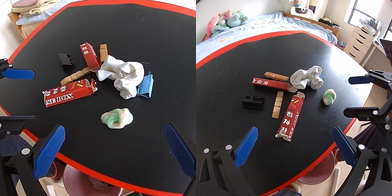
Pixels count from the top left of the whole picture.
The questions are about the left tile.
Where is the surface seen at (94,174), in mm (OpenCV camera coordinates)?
(-7, 95, 136)

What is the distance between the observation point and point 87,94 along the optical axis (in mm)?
189

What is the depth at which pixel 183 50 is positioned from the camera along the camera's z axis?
189mm

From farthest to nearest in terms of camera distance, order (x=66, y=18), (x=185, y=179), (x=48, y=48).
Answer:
(x=66, y=18) → (x=48, y=48) → (x=185, y=179)

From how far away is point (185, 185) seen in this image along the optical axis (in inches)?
3.81

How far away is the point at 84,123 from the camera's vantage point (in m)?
0.17

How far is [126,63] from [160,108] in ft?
0.25

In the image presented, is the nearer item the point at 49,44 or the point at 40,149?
the point at 40,149

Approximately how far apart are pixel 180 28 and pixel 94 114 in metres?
0.28

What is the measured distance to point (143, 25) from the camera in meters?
0.25

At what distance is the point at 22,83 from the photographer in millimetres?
247

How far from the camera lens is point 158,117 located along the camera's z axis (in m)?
0.15

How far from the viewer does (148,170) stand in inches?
4.81

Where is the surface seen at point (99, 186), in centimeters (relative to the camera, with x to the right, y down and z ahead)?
(-0.6, 41.3, 48.3)

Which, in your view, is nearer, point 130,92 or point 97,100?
point 130,92

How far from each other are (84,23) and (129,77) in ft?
0.81

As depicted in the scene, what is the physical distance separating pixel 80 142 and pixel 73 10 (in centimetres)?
45.0
